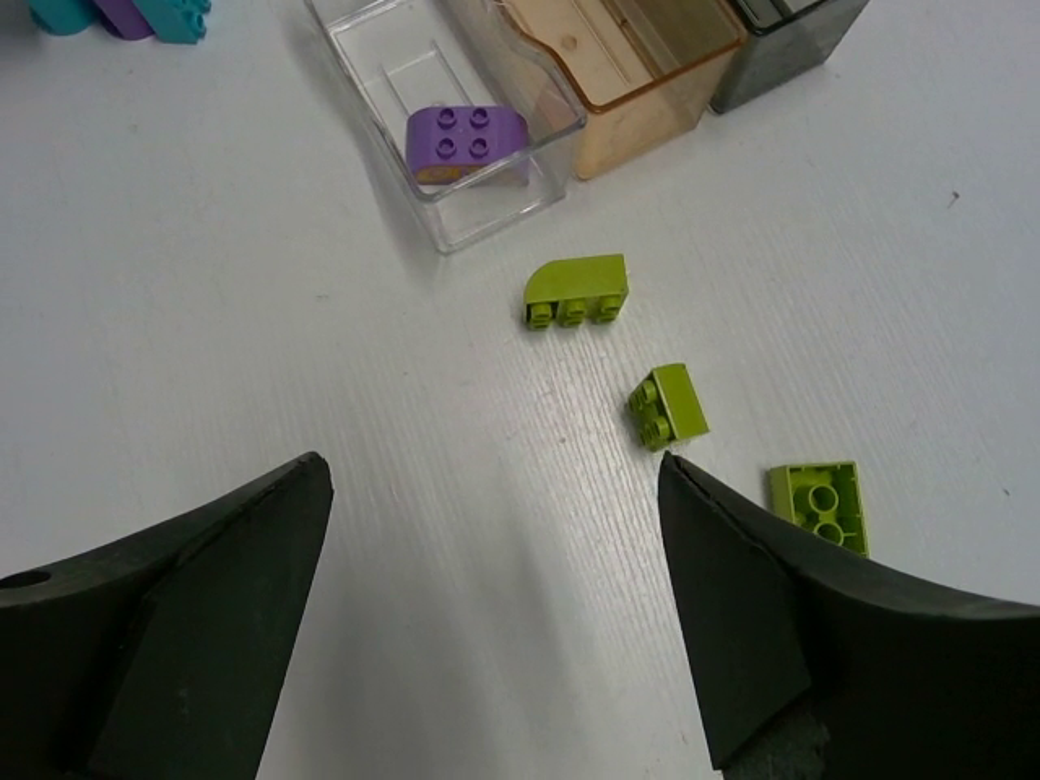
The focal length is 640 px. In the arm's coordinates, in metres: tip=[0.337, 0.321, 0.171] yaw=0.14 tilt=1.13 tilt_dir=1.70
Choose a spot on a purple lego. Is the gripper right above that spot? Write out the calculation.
Purple lego: at (468, 142)
Going straight down, the gripper lands at: (499, 512)
Gap right in the image ≈ -0.019 m
Gap up in the image ≈ 0.175 m
Image right, in the arm's axes = (cos(yaw), sin(yaw)) = (cos(0.14), sin(0.14)) = (0.990, 0.140)
Image up, in the arm's axes = (-sin(yaw), cos(yaw)) = (-0.140, 0.990)
Move = gap right * image right + gap up * image up = -0.019 * (0.990, 0.140) + 0.175 * (-0.140, 0.990) = (-0.043, 0.171) m
New position = tip + move = (0.337, 0.321) + (-0.043, 0.171) = (0.294, 0.492) m
Length of the move = sqrt((-0.043)^2 + 0.171^2) = 0.176 m
Lined up (within 0.02 m)? 0.176 >= 0.02, so no
